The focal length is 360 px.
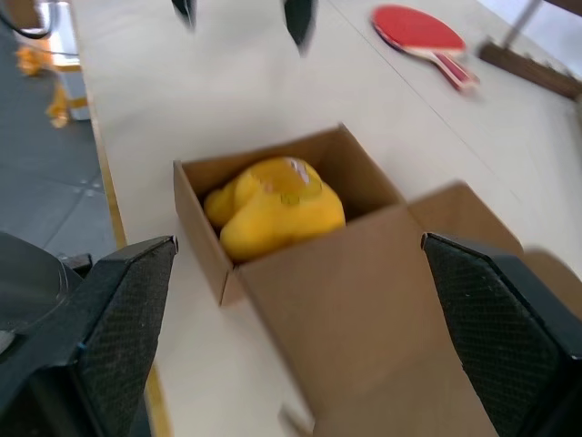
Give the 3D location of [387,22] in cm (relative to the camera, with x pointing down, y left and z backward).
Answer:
(-31.2, -16.5, -57.1)

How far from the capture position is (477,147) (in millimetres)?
436

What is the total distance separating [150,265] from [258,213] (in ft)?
0.48

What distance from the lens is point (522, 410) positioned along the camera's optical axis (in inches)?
2.47

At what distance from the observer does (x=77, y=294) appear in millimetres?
65

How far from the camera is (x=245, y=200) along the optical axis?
24.1 cm

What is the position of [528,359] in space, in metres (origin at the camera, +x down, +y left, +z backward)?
(0.025, -0.042, -0.061)

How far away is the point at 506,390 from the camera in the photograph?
0.07 metres

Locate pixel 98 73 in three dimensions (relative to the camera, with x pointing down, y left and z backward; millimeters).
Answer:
(-156, 203, -387)

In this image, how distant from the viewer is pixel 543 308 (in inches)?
2.43

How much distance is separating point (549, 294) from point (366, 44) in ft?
1.79

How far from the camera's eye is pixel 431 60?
538 millimetres

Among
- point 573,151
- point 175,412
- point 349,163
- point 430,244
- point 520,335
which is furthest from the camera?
point 573,151

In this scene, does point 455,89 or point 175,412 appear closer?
point 175,412

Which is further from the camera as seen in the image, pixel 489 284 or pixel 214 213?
pixel 214 213

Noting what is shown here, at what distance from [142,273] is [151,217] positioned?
225 mm

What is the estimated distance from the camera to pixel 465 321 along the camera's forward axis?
0.265ft

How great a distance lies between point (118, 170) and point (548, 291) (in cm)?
32.0

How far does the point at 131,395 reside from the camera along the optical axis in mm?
70

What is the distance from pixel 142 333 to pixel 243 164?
0.20m

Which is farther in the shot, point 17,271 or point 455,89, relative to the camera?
point 455,89

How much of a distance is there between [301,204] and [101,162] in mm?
194

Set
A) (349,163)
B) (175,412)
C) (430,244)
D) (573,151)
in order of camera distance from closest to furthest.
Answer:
1. (430,244)
2. (175,412)
3. (349,163)
4. (573,151)
